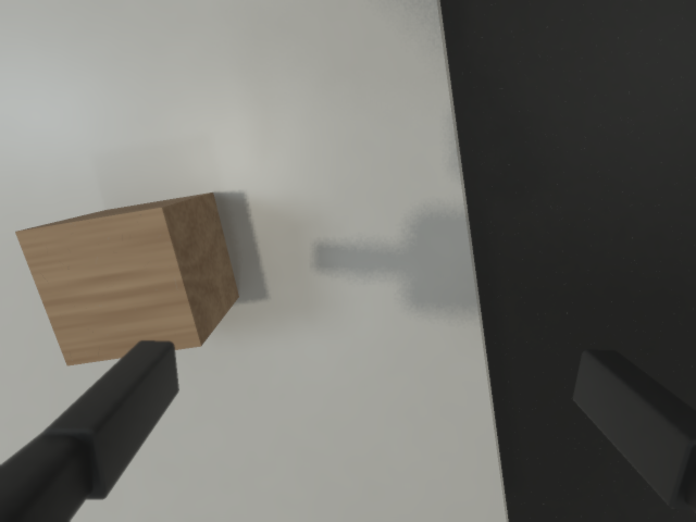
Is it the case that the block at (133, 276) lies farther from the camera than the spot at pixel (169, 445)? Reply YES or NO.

NO

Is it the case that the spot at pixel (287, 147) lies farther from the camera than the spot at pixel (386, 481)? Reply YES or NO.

NO

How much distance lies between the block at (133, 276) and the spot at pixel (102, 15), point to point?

It's about 13.0 cm.

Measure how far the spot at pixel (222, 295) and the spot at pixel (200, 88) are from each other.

About 10.4 cm.

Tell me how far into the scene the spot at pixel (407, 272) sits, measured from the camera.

22.4 cm or so.

